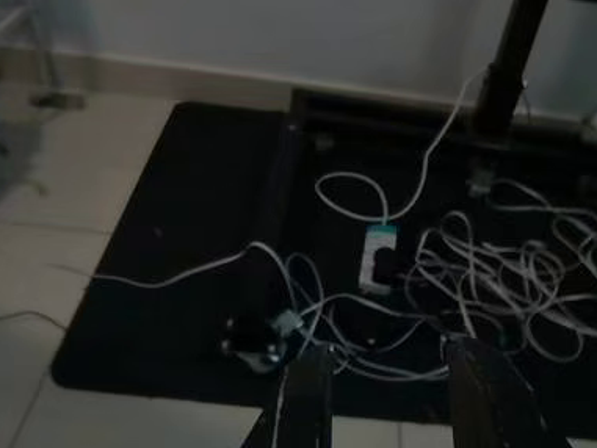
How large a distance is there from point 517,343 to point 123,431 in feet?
2.203

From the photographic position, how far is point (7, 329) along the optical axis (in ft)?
3.569

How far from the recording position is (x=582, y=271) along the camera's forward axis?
1.256 meters

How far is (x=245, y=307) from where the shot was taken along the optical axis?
38.88 inches

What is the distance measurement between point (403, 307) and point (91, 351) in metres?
0.535

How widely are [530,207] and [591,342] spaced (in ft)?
1.220

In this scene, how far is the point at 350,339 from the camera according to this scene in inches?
42.70

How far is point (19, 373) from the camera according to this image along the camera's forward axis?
1027mm

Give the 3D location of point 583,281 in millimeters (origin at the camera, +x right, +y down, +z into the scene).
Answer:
(563, 112, 1233)

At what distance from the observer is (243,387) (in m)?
1.009

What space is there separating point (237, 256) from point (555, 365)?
60.4 centimetres

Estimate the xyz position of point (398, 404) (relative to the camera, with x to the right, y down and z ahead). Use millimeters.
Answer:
(159, 287, 995)

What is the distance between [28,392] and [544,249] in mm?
988

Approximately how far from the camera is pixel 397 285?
1179 millimetres

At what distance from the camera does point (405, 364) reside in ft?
3.462

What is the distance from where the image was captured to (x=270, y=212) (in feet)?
3.691

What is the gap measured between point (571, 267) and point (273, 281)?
0.632m

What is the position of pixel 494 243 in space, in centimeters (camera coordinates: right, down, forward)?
(40.0, 4.0, 129.3)
